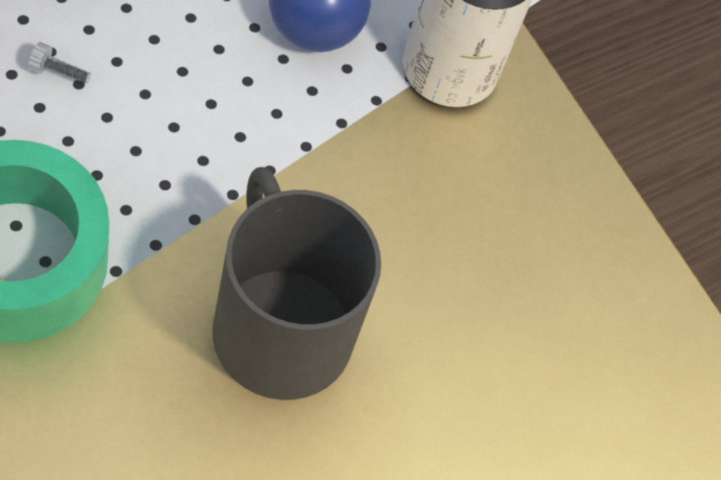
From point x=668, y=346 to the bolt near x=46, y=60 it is 43.4 centimeters.
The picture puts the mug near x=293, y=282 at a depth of 102.1 centimeters.
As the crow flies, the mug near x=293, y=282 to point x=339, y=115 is 12.9 centimeters.
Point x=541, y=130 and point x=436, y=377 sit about 19.7 centimeters from each other.
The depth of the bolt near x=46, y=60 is 105.6 centimeters.
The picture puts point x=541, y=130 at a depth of 110.4 centimeters.
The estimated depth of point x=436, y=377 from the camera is 101.1 centimeters.
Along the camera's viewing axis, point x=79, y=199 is 97.5 centimeters out.
